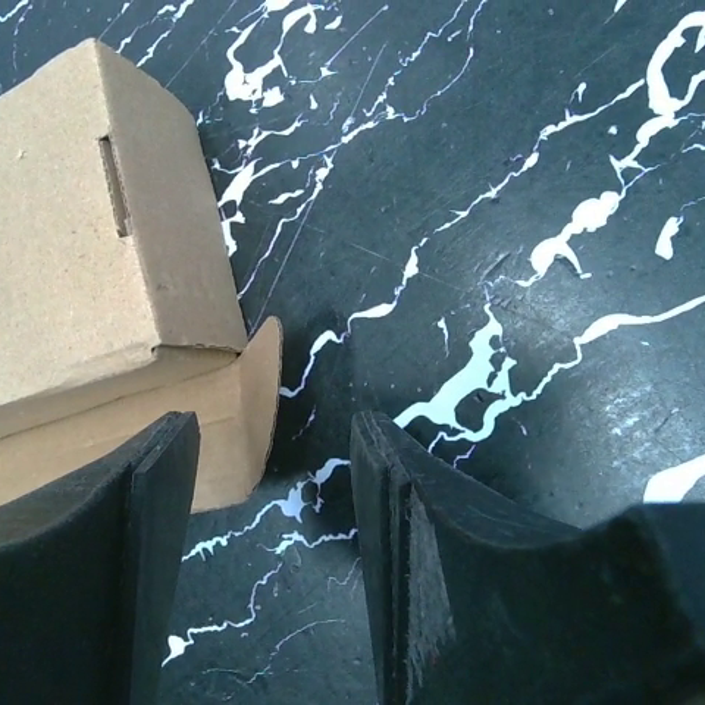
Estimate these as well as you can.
Measured from the fingertips, the box at (31, 275) is 8.1 centimeters away.
